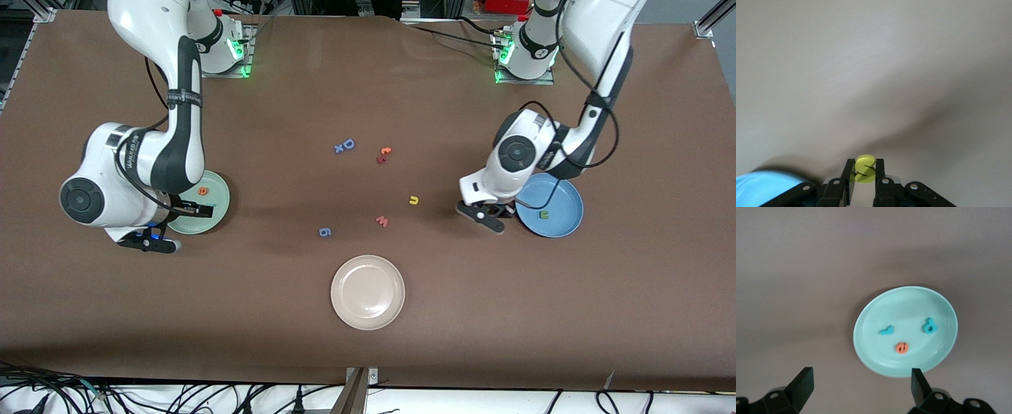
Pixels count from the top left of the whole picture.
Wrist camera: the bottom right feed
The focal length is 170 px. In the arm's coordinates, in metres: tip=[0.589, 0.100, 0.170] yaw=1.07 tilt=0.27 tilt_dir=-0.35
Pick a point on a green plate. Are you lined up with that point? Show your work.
Green plate: at (908, 304)
Where the gripper would land: (864, 314)
Offset right in the picture ~ 0.082 m
Offset up in the picture ~ 0.012 m
Picture right, in the arm's axes = (cos(yaw), sin(yaw)) = (cos(1.07), sin(1.07)) = (0.480, 0.877)
Picture up, in the arm's axes = (-sin(yaw), cos(yaw)) = (-0.877, 0.480)
Move = offset right * picture right + offset up * picture up = 0.082 * (0.480, 0.877) + 0.012 * (-0.877, 0.480) = (0.029, 0.078) m
Target = tip + move = (0.589, 0.100) + (0.029, 0.078) = (0.618, 0.178) m
Distance to move = sqrt(0.029**2 + 0.078**2) = 0.083 m
Lined up (within 0.02 m)? 0.083 >= 0.02, so no
